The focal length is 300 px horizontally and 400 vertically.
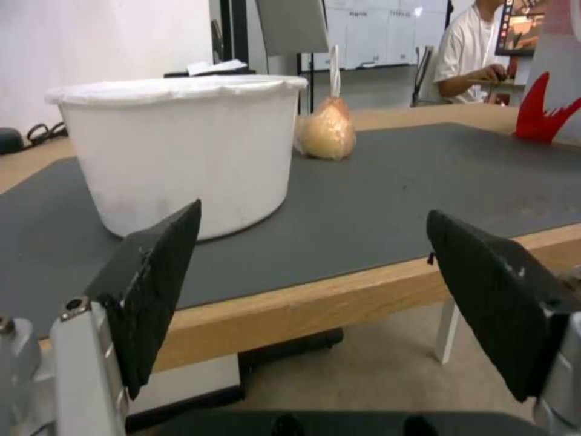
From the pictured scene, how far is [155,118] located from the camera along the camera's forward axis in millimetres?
215

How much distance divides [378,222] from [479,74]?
6.168 feet

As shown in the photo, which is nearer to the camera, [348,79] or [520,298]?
[520,298]

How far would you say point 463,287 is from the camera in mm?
106

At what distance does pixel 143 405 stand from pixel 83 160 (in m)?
1.024

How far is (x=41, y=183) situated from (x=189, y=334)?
0.367 m

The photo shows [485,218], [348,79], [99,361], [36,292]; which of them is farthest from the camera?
[348,79]

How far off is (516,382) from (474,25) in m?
2.449

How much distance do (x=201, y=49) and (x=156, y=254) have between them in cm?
77.6

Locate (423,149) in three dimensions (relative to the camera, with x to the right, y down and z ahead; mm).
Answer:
(222, -88, 489)

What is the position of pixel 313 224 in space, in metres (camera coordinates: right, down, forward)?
(0.023, 0.003, 0.292)

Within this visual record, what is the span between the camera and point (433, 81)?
6.914 ft

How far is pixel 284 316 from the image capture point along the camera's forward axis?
0.209m

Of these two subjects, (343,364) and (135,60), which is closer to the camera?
(135,60)

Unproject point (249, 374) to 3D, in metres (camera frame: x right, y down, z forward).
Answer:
(-0.166, 0.465, 1.177)

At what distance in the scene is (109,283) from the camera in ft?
0.270

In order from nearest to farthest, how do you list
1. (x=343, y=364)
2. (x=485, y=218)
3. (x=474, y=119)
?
(x=485, y=218)
(x=474, y=119)
(x=343, y=364)

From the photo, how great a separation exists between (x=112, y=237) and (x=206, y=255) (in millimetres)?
105

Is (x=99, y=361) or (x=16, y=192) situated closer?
(x=99, y=361)

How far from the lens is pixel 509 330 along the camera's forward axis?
8.4 cm

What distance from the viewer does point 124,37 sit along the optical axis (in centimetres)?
71.3

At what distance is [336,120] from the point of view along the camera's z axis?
444 millimetres

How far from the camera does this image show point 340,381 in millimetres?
1141
